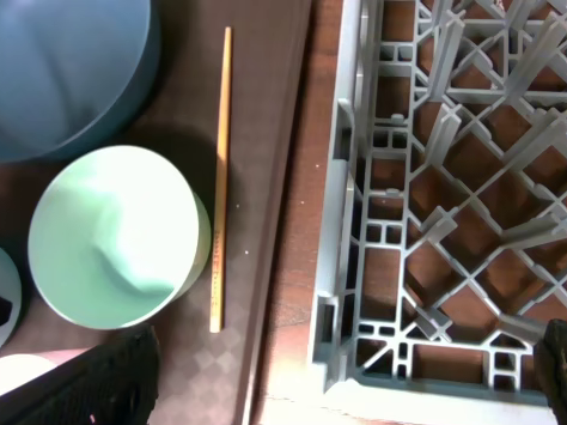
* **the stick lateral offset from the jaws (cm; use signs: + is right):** -9
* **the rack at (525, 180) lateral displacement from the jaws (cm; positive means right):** +12
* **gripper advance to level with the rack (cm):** 17
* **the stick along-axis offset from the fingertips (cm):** 20
